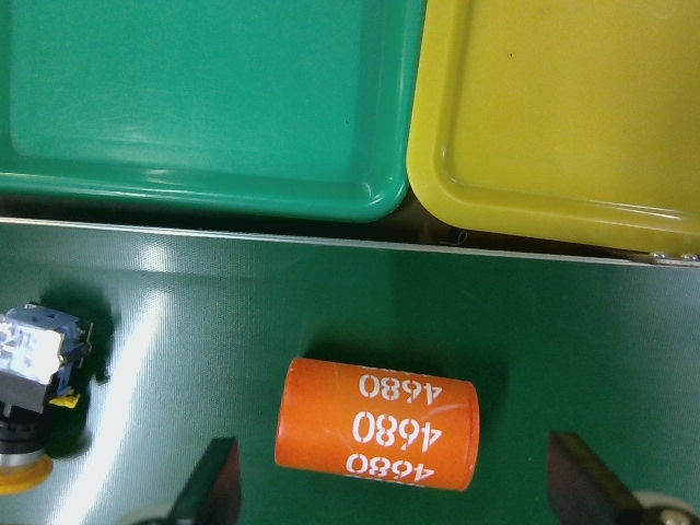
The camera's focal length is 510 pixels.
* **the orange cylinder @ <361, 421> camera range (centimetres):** 20.3
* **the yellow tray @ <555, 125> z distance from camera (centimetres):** 28.9
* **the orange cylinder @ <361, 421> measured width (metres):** 0.044
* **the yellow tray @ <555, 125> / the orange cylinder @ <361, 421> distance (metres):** 0.199
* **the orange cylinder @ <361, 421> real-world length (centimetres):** 8.0
